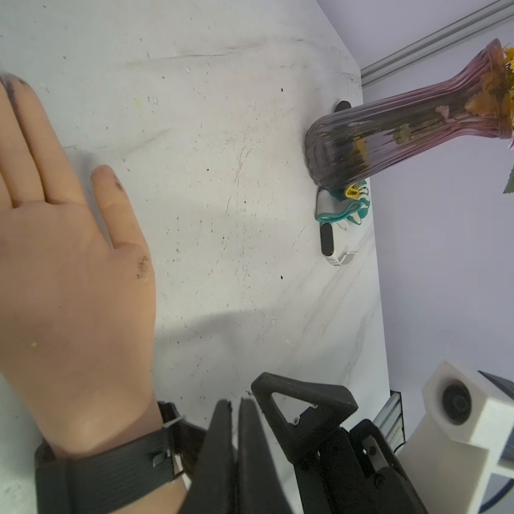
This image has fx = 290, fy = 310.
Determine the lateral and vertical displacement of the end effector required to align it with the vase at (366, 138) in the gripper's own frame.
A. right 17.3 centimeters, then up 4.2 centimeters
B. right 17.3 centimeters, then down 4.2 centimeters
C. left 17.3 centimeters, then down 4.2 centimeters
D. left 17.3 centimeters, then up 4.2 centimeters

A

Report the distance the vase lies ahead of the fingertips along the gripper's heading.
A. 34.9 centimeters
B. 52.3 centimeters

A

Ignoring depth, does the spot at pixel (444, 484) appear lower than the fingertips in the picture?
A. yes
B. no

A

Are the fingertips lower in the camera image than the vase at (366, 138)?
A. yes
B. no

A

